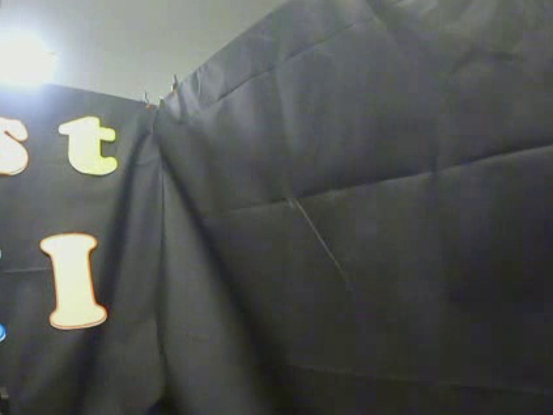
Query: What is the distance between the camera and point <149, 1>?
Result: 1582 mm
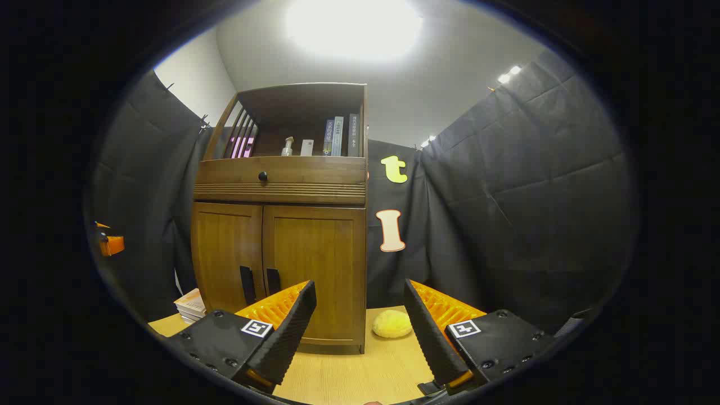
Query: What is the distance between the camera and point <517, 198>?
Result: 507 mm
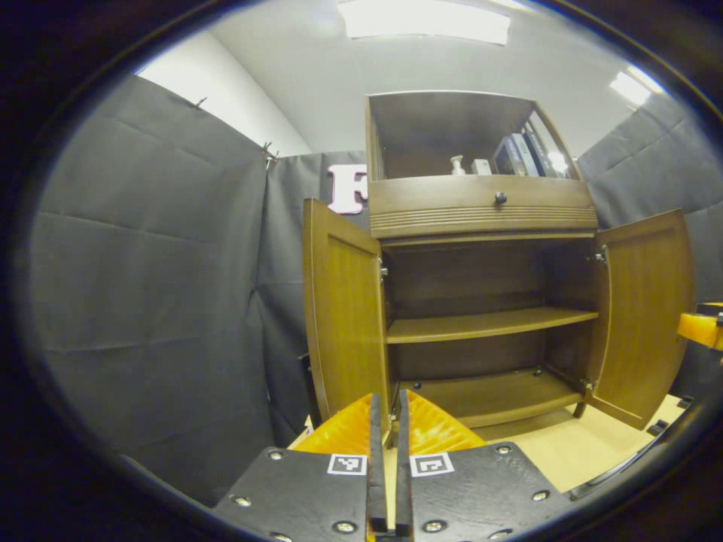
Query: What is the distance between the camera and point <294, 188>?
Result: 543 mm
